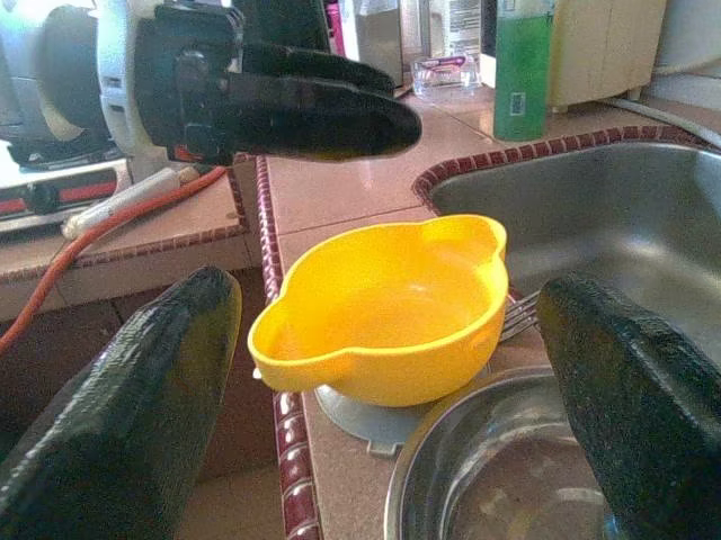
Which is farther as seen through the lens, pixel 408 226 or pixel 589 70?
pixel 589 70

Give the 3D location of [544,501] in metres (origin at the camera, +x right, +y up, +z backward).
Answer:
(0.075, -0.097, -0.182)

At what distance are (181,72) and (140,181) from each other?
0.661 meters

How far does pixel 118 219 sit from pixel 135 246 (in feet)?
0.162

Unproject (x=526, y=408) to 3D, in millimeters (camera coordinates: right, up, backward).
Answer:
(74, -65, -200)

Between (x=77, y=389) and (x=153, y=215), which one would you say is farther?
(x=153, y=215)

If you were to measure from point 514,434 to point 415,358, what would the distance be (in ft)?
0.208

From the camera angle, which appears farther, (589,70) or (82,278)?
(82,278)

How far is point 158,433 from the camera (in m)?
0.064

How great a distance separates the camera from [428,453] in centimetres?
18.2

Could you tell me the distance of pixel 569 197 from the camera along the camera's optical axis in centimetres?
54.4

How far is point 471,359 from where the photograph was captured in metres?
0.190

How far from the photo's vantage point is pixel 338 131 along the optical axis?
17.6 cm

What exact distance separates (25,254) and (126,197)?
0.534ft

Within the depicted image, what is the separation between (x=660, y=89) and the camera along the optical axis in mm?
597

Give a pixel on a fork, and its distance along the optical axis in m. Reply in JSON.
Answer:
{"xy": [516, 318], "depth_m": 0.273}

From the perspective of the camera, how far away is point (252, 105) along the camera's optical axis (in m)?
0.178

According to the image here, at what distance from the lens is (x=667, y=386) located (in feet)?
0.203
